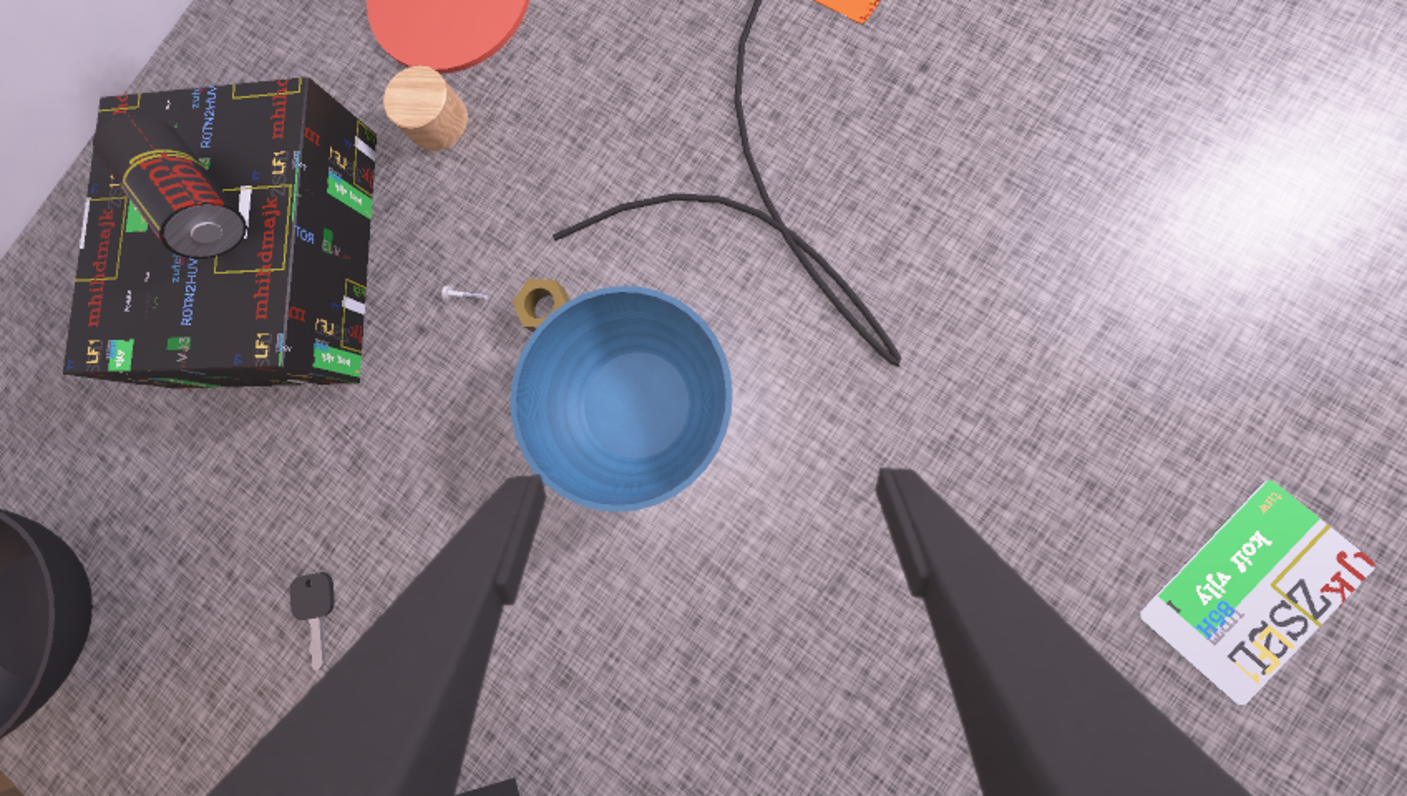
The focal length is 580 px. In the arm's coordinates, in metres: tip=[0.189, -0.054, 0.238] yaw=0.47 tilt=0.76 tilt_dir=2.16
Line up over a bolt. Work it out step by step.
Bolt: pixel (452, 292)
Spot straight below the gripper: (749, 475)
Offset right in the picture: about -0.159 m
Offset up in the picture: about 0.102 m
Picture right, in the arm's axes = (cos(yaw), sin(yaw)) = (cos(0.47), sin(0.47)) = (0.892, 0.453)
Picture up, in the arm's axes = (-sin(yaw), cos(yaw)) = (-0.453, 0.892)
Move = offset right * picture right + offset up * picture up = -0.159 * (0.892, 0.453) + 0.102 * (-0.453, 0.892) = (-0.188, 0.019) m
New position = tip + move = (0.189, -0.054) + (-0.188, 0.019) = (0.001, -0.035) m
Distance to move = sqrt((-0.188)^2 + 0.019^2) = 0.189 m
Lined up already (within 0.02 m)? 0.189 >= 0.02, so no
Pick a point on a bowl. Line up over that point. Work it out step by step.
Bowl: pixel (621, 398)
Spot straight below the gripper: (749, 475)
Offset right in the picture: about -0.064 m
Offset up in the picture: about 0.040 m
Picture right, in the arm's axes = (cos(yaw), sin(yaw)) = (cos(0.47), sin(0.47)) = (0.892, 0.453)
Picture up, in the arm's axes = (-sin(yaw), cos(yaw)) = (-0.453, 0.892)
Move = offset right * picture right + offset up * picture up = -0.064 * (0.892, 0.453) + 0.040 * (-0.453, 0.892) = (-0.075, 0.007) m
New position = tip + move = (0.189, -0.054) + (-0.075, 0.007) = (0.114, -0.047) m
Distance to move = sqrt((-0.075)^2 + 0.007^2) = 0.075 m
Lined up already (within 0.02 m)? 0.075 >= 0.02, so no
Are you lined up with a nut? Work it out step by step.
Nut: pixel (533, 297)
Spot straight below the gripper: (749, 475)
Offset right in the picture: about -0.112 m
Offset up in the picture: about 0.096 m
Picture right, in the arm's axes = (cos(yaw), sin(yaw)) = (cos(0.47), sin(0.47)) = (0.892, 0.453)
Picture up, in the arm's axes = (-sin(yaw), cos(yaw)) = (-0.453, 0.892)
Move = offset right * picture right + offset up * picture up = -0.112 * (0.892, 0.453) + 0.096 * (-0.453, 0.892) = (-0.143, 0.035) m
New position = tip + move = (0.189, -0.054) + (-0.143, 0.035) = (0.046, -0.019) m
Distance to move = sqrt((-0.143)^2 + 0.035^2) = 0.147 m
Lined up (within 0.02 m)? 0.147 >= 0.02, so no
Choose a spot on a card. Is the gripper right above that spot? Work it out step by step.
Card: pixel (1256, 591)
Spot straight below the gripper: (749, 475)
Offset right in the picture: about 0.222 m
Offset up in the picture: about -0.055 m
Picture right, in the arm's axes = (cos(yaw), sin(yaw)) = (cos(0.47), sin(0.47)) = (0.892, 0.453)
Picture up, in the arm's axes = (-sin(yaw), cos(yaw)) = (-0.453, 0.892)
Move = offset right * picture right + offset up * picture up = 0.222 * (0.892, 0.453) + (-0.055) * (-0.453, 0.892) = (0.223, 0.052) m
New position = tip + move = (0.189, -0.054) + (0.223, 0.052) = (0.412, -0.002) m
Distance to move = sqrt(0.223^2 + 0.052^2) = 0.229 m
Lined up (within 0.02 m)? 0.229 >= 0.02, so no
